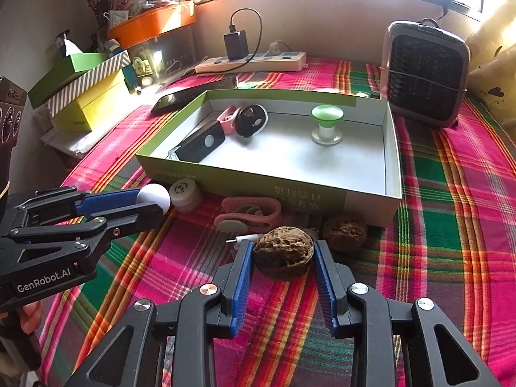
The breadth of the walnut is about 3cm.
